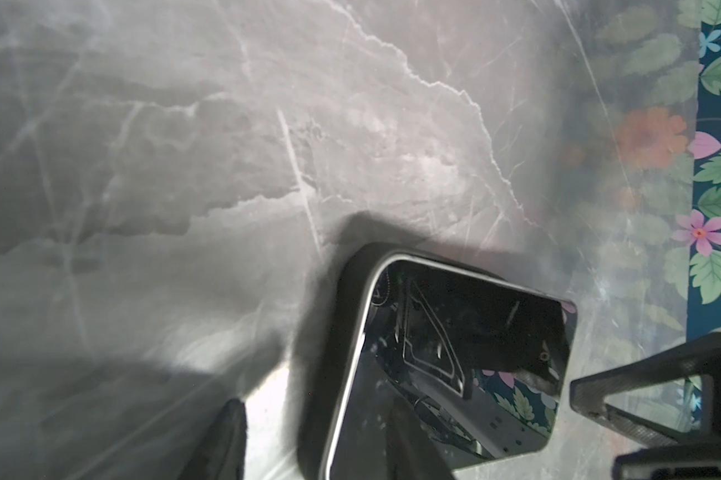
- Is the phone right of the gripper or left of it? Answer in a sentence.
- For the phone, it's right.
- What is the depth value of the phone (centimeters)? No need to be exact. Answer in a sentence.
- I'd say 13 centimeters.
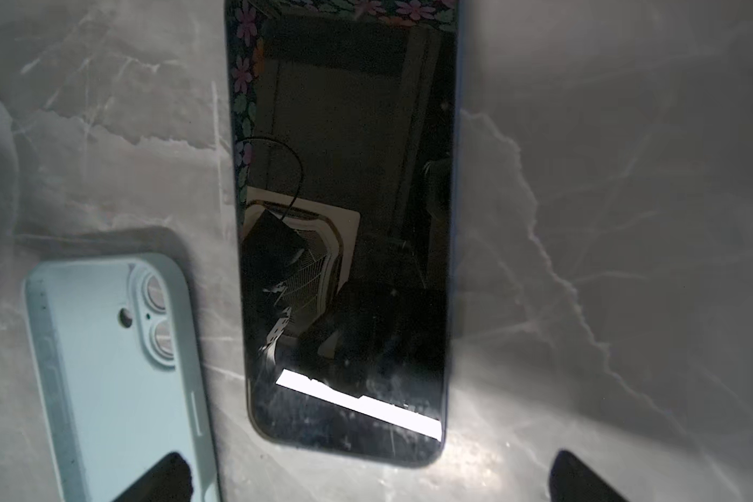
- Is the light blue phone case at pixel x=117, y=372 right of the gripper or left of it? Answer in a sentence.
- For the light blue phone case, it's left.
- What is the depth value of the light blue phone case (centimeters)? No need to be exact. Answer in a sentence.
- I'd say 15 centimeters.
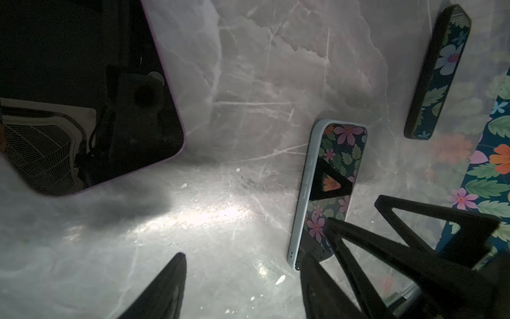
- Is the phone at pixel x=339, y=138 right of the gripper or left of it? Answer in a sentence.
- For the phone at pixel x=339, y=138, it's right.
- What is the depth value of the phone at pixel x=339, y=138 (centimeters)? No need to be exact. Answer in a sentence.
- I'd say 17 centimeters.
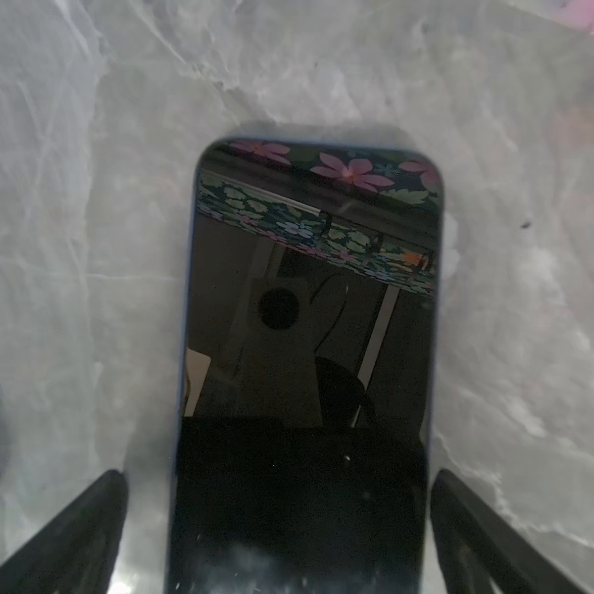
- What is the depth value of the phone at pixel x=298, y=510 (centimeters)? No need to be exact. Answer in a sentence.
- I'd say 9 centimeters.
